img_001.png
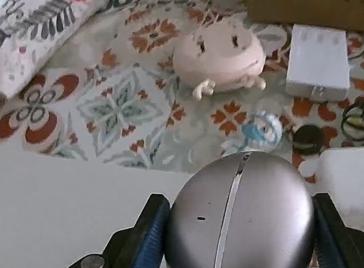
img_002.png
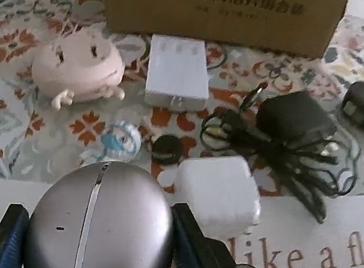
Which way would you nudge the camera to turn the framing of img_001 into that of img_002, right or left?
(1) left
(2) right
2
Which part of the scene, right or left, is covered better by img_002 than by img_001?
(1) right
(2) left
1
